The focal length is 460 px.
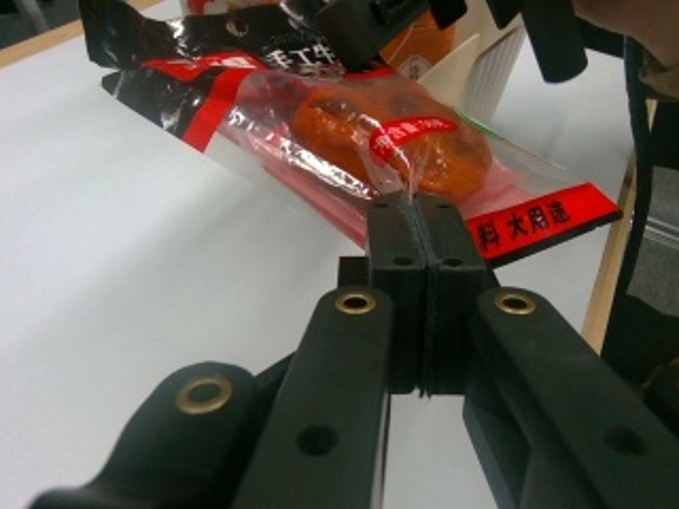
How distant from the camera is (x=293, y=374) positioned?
61mm

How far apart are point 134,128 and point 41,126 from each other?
2.73 inches

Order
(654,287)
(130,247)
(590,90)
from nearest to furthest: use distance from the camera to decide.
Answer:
(130,247) → (590,90) → (654,287)

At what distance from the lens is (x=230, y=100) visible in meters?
0.143

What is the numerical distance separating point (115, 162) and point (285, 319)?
0.187m

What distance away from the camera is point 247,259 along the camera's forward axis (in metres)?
0.278

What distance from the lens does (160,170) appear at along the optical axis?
33.3cm

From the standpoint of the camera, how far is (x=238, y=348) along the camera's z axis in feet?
0.781

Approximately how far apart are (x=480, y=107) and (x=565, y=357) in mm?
284

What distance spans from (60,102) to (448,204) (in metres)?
0.397

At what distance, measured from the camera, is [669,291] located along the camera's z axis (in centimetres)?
114.7

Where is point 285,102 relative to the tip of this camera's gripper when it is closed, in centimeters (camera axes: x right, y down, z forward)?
(-3.0, -4.2, 3.6)

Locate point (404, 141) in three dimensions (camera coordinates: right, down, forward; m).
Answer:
(0.018, -0.032, 0.128)

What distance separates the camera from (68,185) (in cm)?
32.3

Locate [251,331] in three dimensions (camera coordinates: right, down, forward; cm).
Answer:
(-4.5, 4.0, 24.5)

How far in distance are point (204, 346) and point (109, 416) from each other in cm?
5.1

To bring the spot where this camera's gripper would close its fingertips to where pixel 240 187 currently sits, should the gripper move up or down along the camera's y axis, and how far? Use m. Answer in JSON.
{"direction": "up", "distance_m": 0.041}

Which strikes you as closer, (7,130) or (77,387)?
(77,387)

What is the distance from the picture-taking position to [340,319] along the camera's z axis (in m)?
0.073

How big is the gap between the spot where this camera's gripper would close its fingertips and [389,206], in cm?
0.7

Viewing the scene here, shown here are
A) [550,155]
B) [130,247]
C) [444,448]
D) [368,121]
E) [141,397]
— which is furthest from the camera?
[550,155]

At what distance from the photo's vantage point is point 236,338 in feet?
0.796

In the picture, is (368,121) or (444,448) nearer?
(368,121)

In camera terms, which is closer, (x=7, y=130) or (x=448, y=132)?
(x=448, y=132)

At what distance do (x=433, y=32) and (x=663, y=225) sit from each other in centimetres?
133.0

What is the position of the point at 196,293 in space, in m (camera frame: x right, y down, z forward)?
(-0.079, 0.022, 0.262)

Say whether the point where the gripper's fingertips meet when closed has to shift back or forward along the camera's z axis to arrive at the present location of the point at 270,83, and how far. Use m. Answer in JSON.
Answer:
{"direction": "forward", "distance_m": 0.041}
